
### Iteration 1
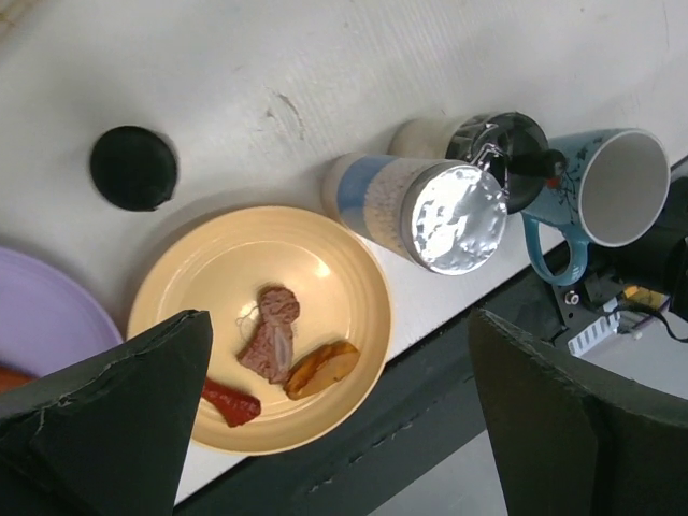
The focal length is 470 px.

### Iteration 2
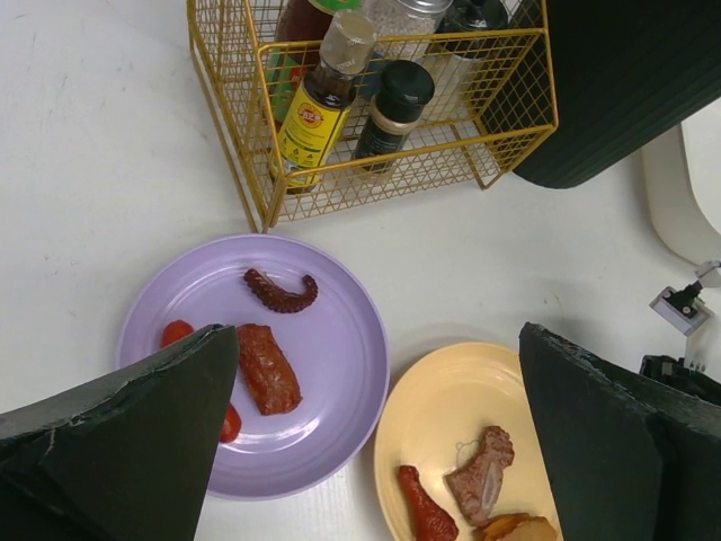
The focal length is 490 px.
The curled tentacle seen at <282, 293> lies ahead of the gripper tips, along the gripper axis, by 0.162 metres.
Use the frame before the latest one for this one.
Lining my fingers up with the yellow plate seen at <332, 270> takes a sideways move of 0.008 metres to the left.
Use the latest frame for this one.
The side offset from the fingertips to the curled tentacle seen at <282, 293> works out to 0.081 metres to the left.
